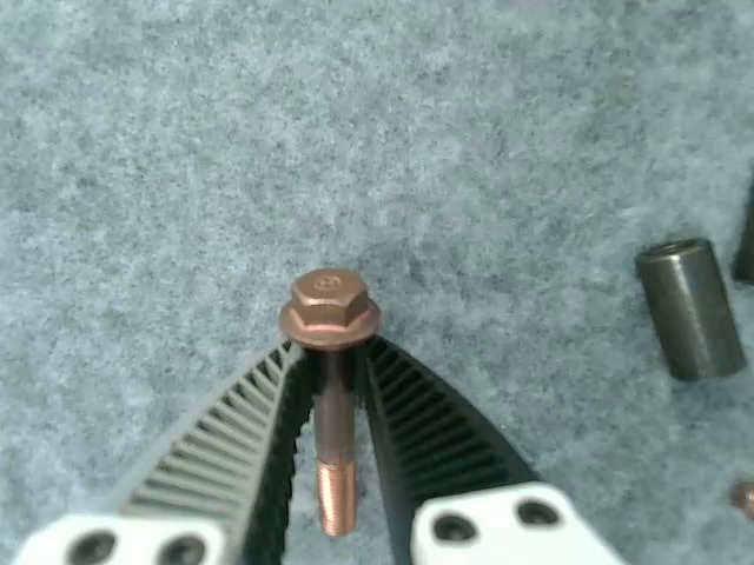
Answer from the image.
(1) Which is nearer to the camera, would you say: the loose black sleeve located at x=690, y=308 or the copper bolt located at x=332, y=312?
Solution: the copper bolt
